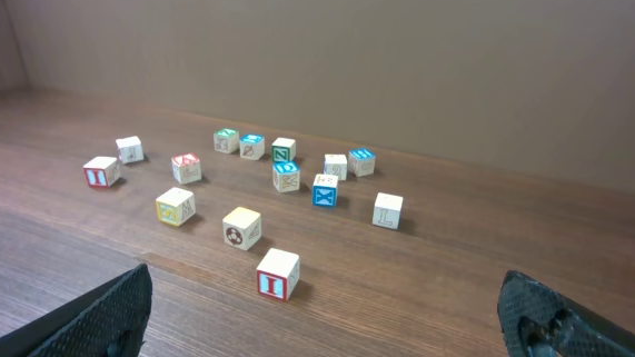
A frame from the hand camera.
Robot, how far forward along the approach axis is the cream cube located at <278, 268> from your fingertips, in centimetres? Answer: The cream cube located at <278, 268>: 17.6 cm.
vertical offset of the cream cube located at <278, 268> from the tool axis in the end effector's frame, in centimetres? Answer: It's 15.2 cm down.
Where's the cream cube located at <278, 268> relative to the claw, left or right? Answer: I'm going with left.
